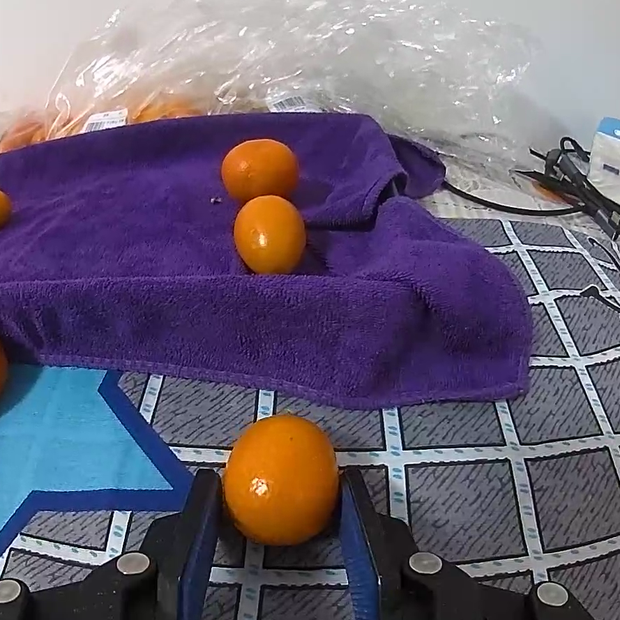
### Viewing this photo upside down, on which side of the blue star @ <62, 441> does the large round orange @ <279, 475> appear: left or right?
left

### Which is nearer the left edge of the frame, the blue star or the large round orange @ <279, 475>?
the blue star

